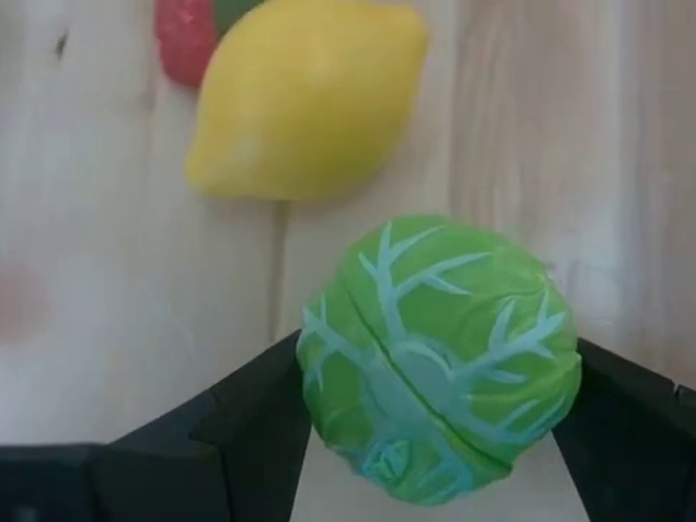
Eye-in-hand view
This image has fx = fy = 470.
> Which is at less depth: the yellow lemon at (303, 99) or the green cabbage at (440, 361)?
the green cabbage
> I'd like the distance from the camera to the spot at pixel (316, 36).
around 9.7 centimeters
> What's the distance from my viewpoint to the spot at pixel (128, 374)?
around 13.5 centimeters
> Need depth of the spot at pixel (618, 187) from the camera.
around 11.7 centimeters
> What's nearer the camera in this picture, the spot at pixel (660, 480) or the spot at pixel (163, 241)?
the spot at pixel (660, 480)
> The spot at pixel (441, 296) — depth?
around 7.5 centimeters
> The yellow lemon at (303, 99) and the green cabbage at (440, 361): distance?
around 5.8 centimeters
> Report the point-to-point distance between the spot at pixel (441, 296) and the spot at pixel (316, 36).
around 6.0 centimeters
